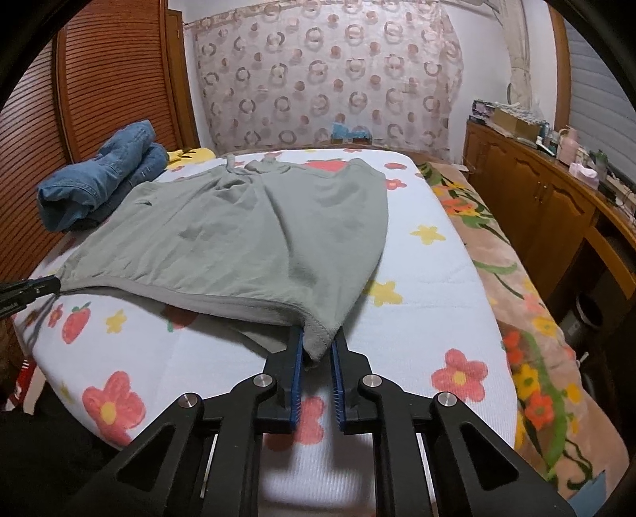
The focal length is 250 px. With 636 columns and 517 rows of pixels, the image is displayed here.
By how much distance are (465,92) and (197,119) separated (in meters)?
2.337

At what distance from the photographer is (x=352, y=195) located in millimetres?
258

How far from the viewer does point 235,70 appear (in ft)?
4.951

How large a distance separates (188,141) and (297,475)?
5.282ft

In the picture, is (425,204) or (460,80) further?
(460,80)

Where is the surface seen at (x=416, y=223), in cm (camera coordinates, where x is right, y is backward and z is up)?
(9.8, -22.9, 4.9)

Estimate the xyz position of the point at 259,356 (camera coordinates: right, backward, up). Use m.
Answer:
(-0.034, -0.142, -0.050)

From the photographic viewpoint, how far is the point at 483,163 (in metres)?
1.420

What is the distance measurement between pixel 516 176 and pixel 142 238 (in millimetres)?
1711

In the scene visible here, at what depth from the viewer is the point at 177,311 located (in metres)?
0.171

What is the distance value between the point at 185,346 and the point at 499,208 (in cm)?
180.2

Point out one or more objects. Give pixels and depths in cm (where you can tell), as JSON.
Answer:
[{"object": "floral blanket", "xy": [516, 278], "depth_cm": 47.7}, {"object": "slatted wooden wall", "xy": [99, 79]}]

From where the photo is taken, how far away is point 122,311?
0.570ft

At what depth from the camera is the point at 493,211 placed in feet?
4.498

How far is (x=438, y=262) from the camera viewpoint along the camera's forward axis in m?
0.186

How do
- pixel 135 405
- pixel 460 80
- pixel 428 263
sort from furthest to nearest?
pixel 460 80 → pixel 428 263 → pixel 135 405

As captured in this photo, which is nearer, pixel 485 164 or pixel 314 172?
pixel 314 172

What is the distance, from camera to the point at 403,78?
1429mm
